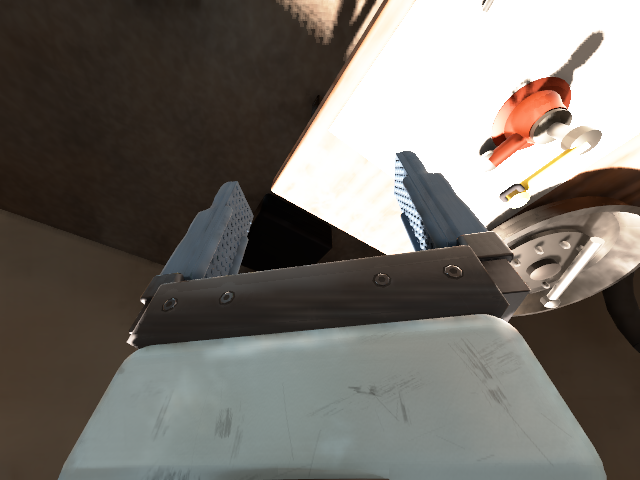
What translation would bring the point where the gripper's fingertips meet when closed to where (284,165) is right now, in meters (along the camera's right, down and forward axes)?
(-0.073, -0.123, 0.345)

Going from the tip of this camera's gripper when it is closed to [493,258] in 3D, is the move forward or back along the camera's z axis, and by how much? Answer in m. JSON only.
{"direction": "back", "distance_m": 0.078}

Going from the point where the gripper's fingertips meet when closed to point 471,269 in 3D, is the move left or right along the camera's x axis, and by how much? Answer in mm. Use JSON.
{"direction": "right", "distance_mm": 40}

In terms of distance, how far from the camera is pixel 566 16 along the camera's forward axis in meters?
0.330

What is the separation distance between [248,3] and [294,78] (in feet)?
0.927

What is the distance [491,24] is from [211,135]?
1212 mm

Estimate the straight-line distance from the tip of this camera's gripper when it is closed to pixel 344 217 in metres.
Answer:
0.430

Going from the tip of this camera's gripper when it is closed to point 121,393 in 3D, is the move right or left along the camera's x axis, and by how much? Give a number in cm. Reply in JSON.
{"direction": "left", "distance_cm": 4.2}

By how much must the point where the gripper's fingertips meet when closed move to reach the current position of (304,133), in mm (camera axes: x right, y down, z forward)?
(-28, -169, 300)

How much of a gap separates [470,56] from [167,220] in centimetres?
176.1

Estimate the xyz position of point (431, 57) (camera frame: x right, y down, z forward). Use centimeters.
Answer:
(17.0, -27.8, 36.0)

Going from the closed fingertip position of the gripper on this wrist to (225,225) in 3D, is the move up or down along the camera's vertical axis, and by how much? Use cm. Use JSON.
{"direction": "down", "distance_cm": 2.6}

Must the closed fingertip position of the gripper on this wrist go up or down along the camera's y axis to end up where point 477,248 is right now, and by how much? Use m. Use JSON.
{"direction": "down", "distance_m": 0.036}

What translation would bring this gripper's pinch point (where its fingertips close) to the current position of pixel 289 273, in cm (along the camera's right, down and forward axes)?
(-0.7, 4.3, -8.1)

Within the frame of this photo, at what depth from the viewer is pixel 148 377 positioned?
0.053 m

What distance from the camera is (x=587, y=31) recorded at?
34.1cm

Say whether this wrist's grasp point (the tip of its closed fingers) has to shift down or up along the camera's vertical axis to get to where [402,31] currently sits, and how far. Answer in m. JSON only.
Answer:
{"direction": "up", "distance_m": 0.267}

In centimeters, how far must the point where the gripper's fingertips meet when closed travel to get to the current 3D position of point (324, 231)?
136.0

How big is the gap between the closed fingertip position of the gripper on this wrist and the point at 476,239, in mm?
96

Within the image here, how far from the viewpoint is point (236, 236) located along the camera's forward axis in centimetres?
13.3
